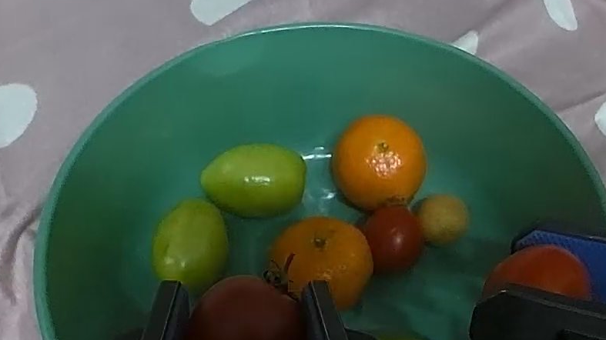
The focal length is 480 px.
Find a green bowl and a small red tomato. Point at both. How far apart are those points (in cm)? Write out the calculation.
Green bowl: at (112, 185), depth ≈ 19.1 cm
Small red tomato: at (393, 237), depth ≈ 19.6 cm
Offset in the image plane ≈ 12.1 cm
Depth offset = 19.6 − 19.1 = 0.5 cm
Distance = √(offset in the image plane² + depth offset²) = √(12.1² + 0.5²) = 12.1 cm
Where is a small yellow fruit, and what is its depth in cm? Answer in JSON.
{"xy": [443, 218], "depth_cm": 20.6}
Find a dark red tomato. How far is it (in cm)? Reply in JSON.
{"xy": [243, 333], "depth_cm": 10.3}
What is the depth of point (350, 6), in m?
0.35
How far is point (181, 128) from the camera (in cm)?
21.7
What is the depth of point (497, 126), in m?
0.19
